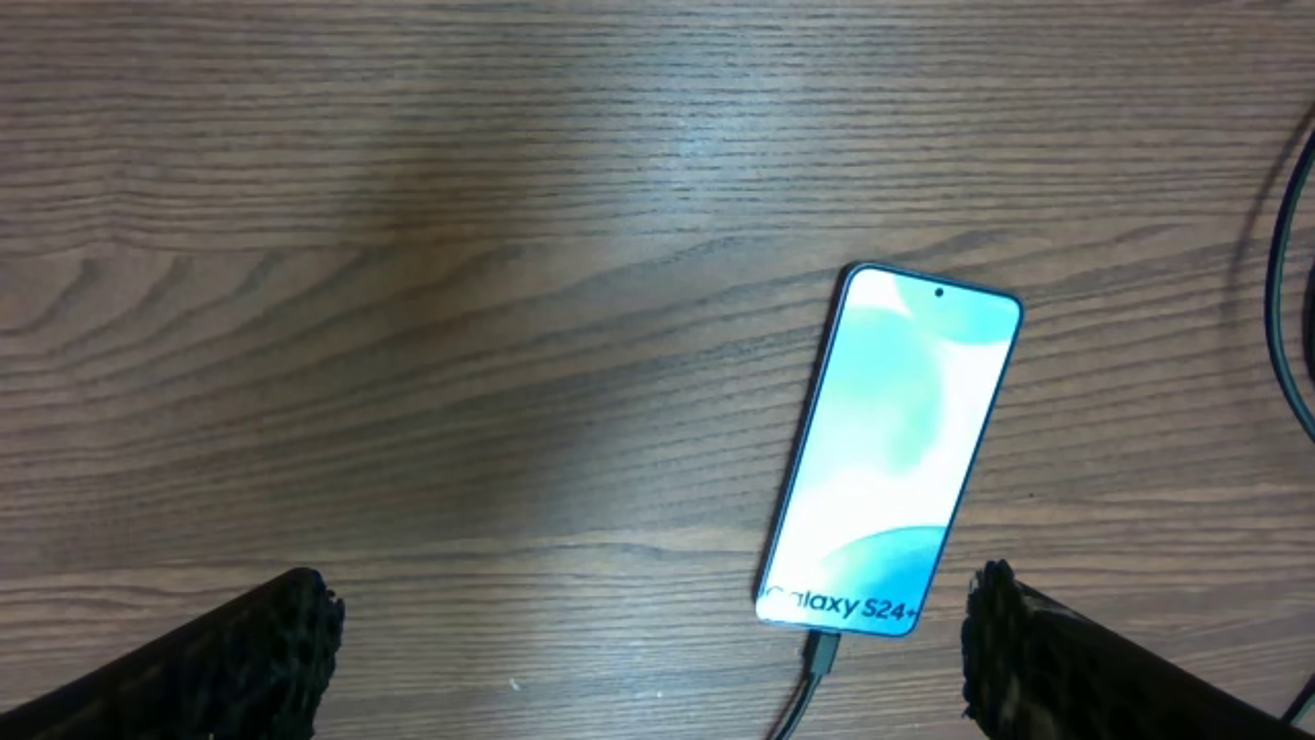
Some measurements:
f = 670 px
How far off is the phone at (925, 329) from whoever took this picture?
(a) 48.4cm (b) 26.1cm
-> b
